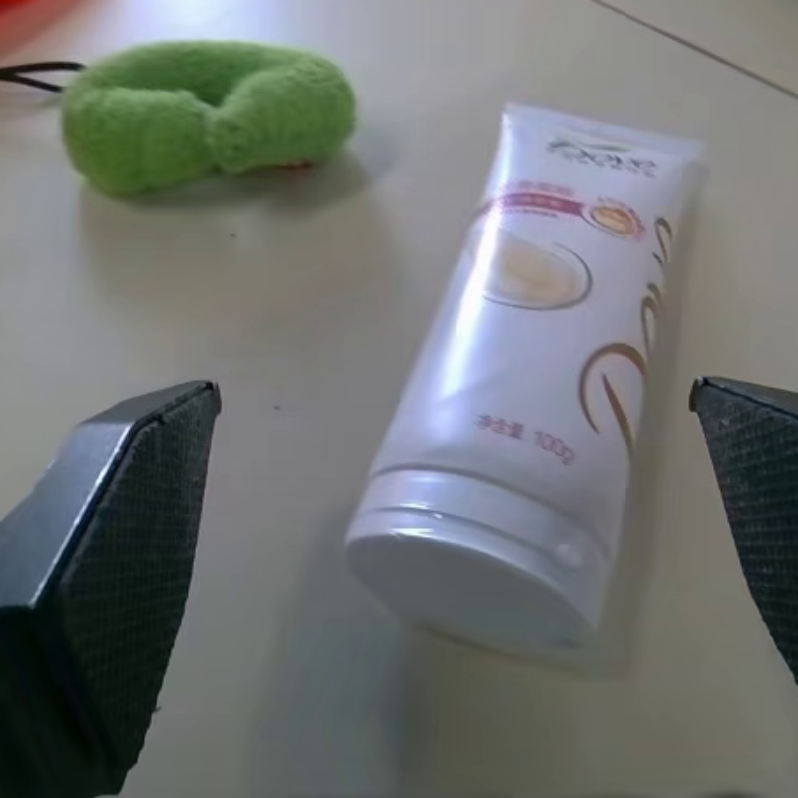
Q1. The tube: how wide?
A1. about 4.4 cm

Q2. What's the depth to the tube?
A2. about 10.5 cm

